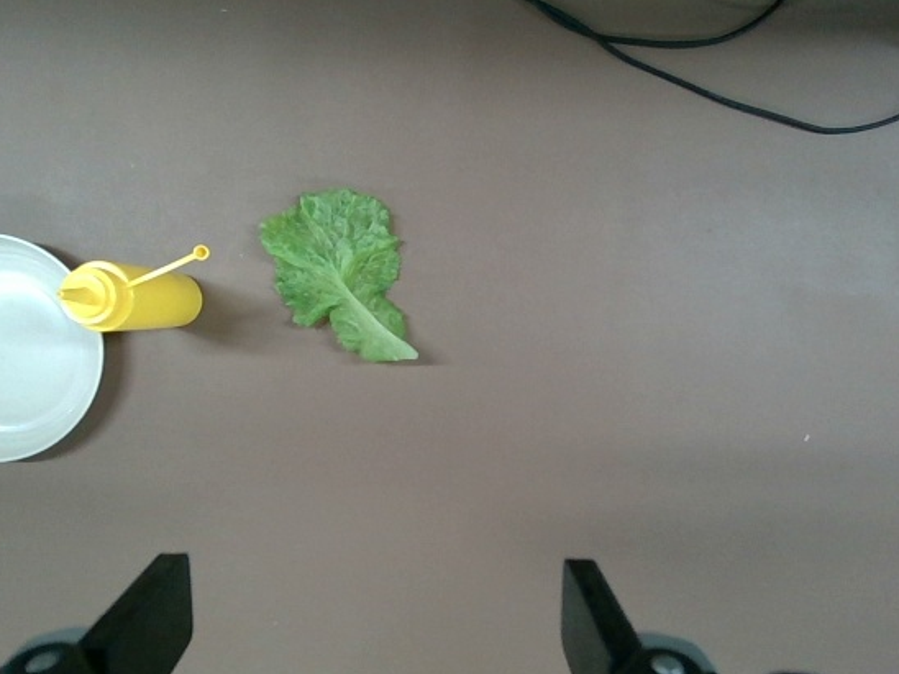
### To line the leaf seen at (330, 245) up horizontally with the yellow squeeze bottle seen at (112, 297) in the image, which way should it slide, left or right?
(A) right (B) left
(B) left

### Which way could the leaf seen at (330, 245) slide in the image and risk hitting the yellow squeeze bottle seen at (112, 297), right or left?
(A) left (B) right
(A) left

